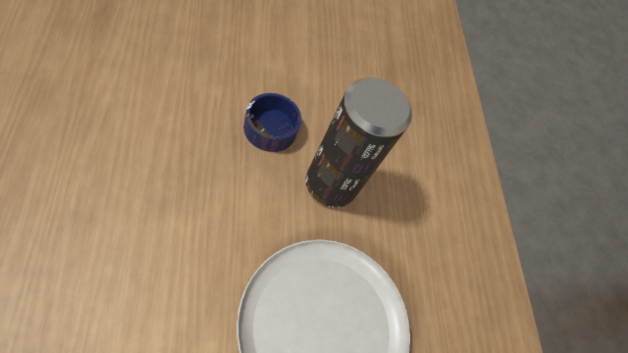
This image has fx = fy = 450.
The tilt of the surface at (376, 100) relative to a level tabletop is 0°.
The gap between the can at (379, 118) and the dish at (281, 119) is 30 mm.
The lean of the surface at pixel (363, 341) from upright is 90°.
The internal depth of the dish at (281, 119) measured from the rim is 21 mm.
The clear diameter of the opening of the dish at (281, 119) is 48 mm.
